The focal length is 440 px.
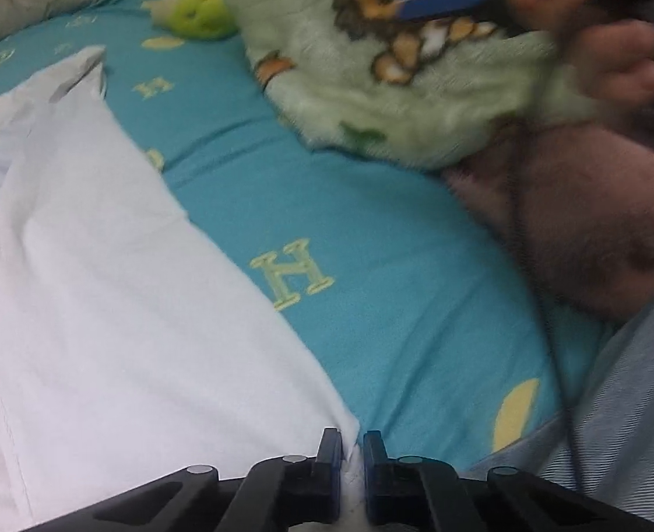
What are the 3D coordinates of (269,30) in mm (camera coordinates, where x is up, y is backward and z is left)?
(277, -450, 69)

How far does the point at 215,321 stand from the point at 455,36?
32.3cm

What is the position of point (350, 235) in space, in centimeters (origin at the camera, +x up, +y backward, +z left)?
(1.9, -26.7, -1.4)

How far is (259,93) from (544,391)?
14.24 inches

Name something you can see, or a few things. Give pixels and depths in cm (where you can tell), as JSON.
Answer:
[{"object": "pink blanket", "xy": [610, 221]}, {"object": "white shirt", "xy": [104, 292], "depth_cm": 21.7}, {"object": "green lion blanket", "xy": [407, 65], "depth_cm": 37.6}, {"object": "bed", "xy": [407, 292], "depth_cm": 23.9}]

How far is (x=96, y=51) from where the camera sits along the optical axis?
0.455 metres

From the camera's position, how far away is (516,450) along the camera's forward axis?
176mm

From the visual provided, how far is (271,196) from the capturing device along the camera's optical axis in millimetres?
290

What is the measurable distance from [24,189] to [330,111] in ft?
0.815

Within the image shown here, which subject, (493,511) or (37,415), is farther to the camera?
(37,415)

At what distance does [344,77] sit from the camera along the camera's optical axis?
379 millimetres

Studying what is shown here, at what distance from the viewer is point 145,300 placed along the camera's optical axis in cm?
21.7

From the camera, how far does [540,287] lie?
0.251m

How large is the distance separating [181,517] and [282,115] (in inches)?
13.83

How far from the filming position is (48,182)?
0.272 meters

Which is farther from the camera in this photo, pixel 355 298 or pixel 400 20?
pixel 400 20

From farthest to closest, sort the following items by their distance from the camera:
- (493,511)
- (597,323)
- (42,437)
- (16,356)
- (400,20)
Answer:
(400,20) > (597,323) > (16,356) > (42,437) > (493,511)

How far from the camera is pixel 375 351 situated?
21.1 cm
